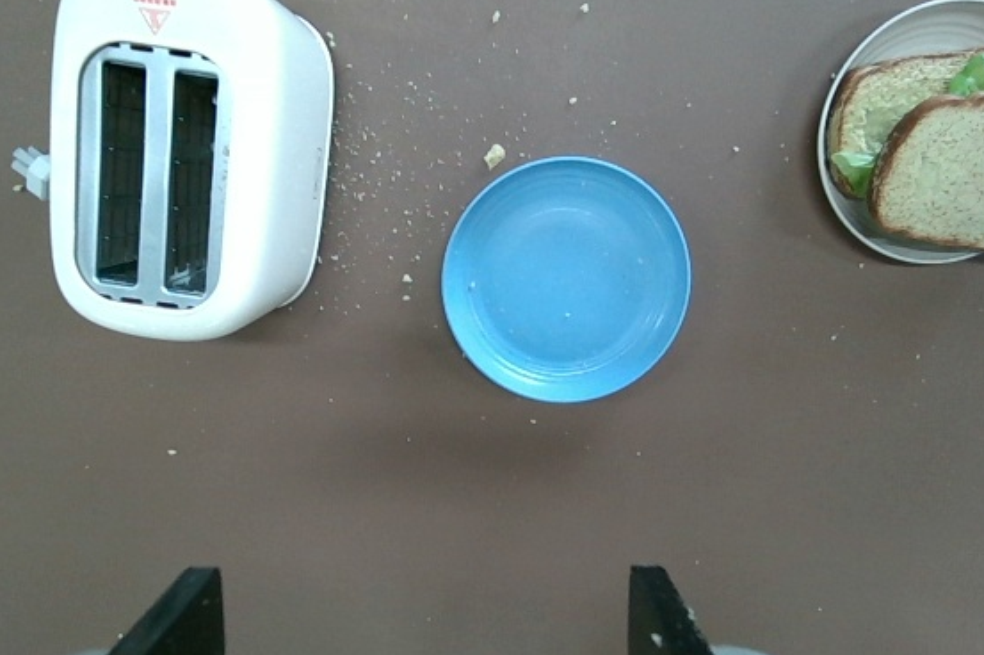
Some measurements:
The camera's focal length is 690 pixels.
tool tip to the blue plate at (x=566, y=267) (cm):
42.3
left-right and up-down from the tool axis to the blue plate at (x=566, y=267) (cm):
right by 8.6, then up by 7.0
